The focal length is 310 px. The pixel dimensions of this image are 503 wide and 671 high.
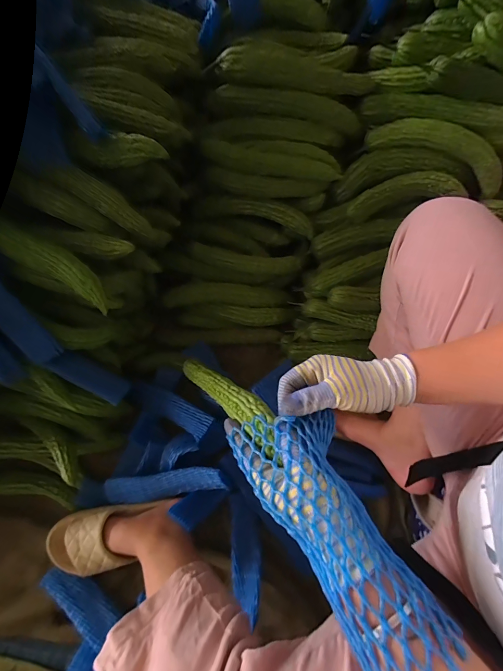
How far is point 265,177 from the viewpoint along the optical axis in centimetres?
59.2

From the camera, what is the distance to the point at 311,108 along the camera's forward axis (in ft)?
1.80

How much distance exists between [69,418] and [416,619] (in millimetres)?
575

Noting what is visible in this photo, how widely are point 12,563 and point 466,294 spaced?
0.87 metres

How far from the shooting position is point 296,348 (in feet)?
2.10

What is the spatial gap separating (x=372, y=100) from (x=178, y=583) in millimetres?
796

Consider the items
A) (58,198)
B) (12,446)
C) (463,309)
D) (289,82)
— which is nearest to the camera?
(463,309)

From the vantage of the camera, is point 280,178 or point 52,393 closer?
point 52,393

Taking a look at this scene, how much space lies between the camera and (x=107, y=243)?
481 mm

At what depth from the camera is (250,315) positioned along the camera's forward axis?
2.188 ft

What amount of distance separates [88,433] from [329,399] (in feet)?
1.59

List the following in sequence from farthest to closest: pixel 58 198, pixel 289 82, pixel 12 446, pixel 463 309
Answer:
1. pixel 12 446
2. pixel 289 82
3. pixel 58 198
4. pixel 463 309

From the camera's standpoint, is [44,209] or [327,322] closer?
[44,209]

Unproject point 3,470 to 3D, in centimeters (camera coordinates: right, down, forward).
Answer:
(-48.1, 26.2, 60.8)

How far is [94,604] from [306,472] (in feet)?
1.70

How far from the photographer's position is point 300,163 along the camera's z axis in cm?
58.0

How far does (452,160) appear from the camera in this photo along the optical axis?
0.54 m

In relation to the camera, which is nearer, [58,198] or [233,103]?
[58,198]

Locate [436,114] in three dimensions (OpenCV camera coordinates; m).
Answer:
(0.313, -0.373, 0.529)

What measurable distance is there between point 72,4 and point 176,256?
0.43 metres

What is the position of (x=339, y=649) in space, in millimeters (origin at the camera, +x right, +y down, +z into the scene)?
(77, 275, 274)

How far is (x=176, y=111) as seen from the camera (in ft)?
1.87

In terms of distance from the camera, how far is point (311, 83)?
0.53 metres
